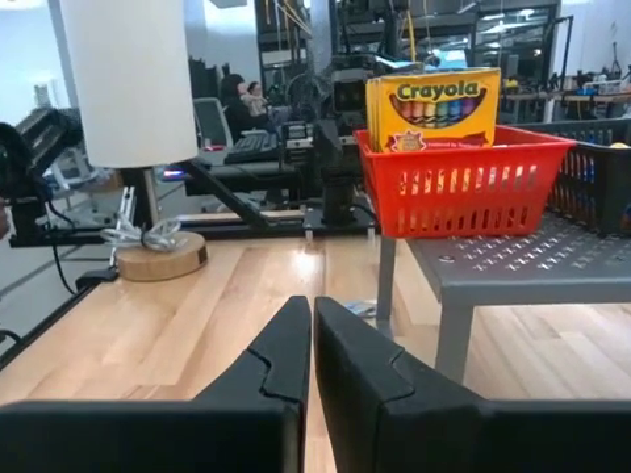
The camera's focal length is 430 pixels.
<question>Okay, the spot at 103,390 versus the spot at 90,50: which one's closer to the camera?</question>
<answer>the spot at 103,390</answer>
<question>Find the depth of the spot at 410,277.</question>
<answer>approximately 23.1 inches</answer>
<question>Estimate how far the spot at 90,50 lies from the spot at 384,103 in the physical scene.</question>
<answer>approximately 16.4 inches</answer>
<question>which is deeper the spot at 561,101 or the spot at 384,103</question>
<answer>the spot at 561,101</answer>
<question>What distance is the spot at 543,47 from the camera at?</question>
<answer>approximately 174.1 inches</answer>
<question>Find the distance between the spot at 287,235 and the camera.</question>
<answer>approximately 30.6 inches</answer>
